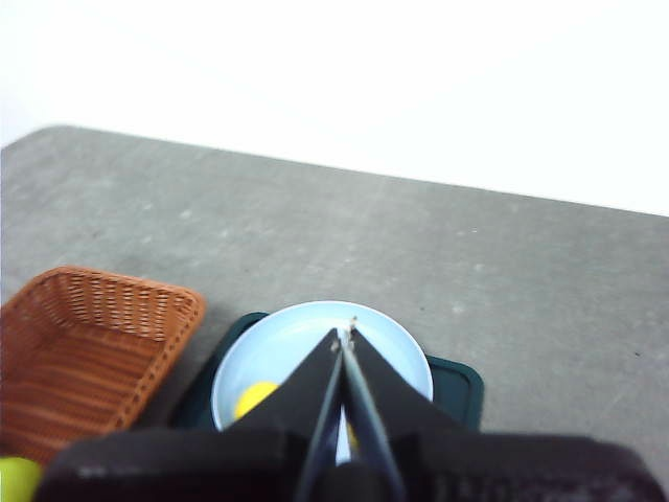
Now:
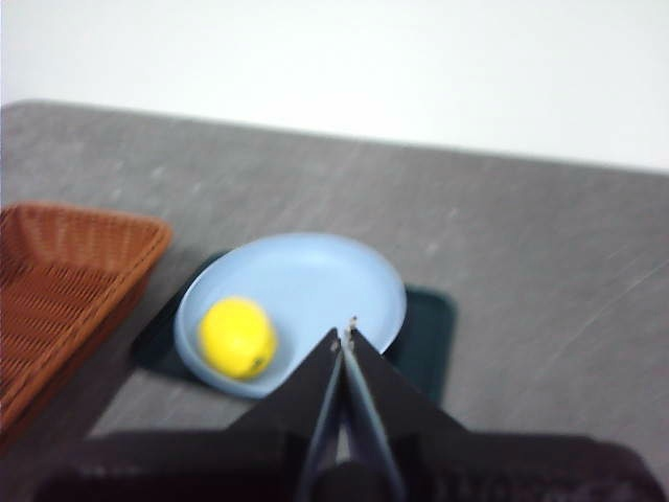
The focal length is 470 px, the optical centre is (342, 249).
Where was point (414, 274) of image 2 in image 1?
[440, 341]
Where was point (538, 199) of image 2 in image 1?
[565, 252]
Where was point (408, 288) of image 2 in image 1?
[432, 362]
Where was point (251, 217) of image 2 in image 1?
[278, 269]
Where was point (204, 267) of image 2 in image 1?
[237, 333]
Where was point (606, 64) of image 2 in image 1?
[638, 115]
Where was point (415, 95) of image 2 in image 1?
[441, 136]
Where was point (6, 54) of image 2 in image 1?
[32, 82]
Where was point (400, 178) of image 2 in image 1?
[425, 224]
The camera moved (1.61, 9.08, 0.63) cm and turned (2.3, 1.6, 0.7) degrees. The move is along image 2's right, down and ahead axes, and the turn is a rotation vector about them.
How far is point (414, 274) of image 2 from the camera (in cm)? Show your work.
In image 1: (440, 341)
Lens distortion: small
Corrected for the turn = (440, 341) rotated by (-2.3, -1.6, -0.7) degrees = (428, 359)
Shift in y = 359 - 274 = 85 px
Pixels from centre = 359 - 249 = 110 px
Depth = (focal length * move down - pixels from centre * move ahead) / shift = (470 * 9.08 - 110 * 0.63) / 85 = (4267.6 - 69.3) / 85 = 4198.3 / 85 = 49.4 cm
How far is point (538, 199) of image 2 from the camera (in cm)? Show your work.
In image 1: (565, 252)
Lens distortion: small
Corrected for the turn = (565, 252) rotated by (-2.3, -1.6, -0.7) degrees = (549, 268)
Shift in y = 268 - 199 = 69 px
Pixels from centre = 268 - 249 = 19 px
Depth = (focal length * move down - pixels from centre * move ahead) / shift = (470 * 9.08 - 19 * 0.63) / 69 = (4267.6 - 11.97) / 69 = 4255.63 / 69 = 61.7 cm
